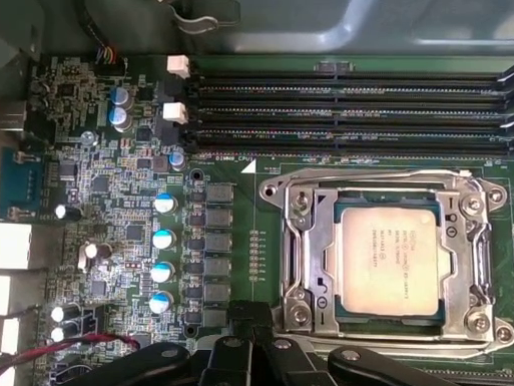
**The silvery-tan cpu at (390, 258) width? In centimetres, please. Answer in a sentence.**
The silvery-tan cpu at (390, 258) measures 3.9 centimetres across.

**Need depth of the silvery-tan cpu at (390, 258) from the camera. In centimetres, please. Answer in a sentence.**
Looking through the camera, the silvery-tan cpu at (390, 258) is about 15.7 centimetres away.

